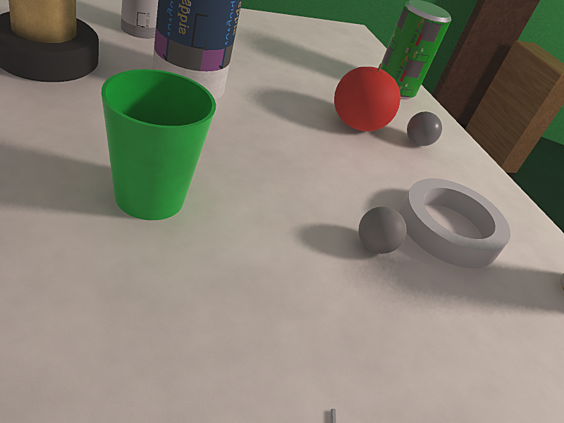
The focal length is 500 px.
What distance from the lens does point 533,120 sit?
2372 mm

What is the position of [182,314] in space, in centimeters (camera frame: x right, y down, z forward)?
(-7.1, 7.4, 36.3)

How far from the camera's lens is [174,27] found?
1.740 feet

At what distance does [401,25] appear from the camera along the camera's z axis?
0.682m

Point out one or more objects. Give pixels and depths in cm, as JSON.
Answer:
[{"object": "cup", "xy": [152, 149], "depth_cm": 36.6}, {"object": "can", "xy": [414, 44], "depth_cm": 67.9}, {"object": "ball", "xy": [382, 230], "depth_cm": 43.7}]

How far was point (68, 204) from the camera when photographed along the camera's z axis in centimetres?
41.6

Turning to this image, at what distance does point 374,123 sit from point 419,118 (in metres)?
0.062

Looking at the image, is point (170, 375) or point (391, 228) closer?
point (170, 375)

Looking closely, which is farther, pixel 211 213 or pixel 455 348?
pixel 211 213

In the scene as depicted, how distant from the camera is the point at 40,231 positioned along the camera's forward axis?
0.387m

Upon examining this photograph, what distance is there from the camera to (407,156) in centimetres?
61.3

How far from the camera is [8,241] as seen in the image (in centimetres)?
37.3

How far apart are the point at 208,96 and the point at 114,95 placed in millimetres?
72

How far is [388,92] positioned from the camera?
23.03 inches

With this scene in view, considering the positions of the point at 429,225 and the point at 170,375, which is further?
the point at 429,225

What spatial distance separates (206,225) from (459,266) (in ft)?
0.794

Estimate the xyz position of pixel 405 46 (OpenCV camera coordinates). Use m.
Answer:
(0.168, -0.225, 0.685)

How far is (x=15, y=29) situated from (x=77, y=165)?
191 mm
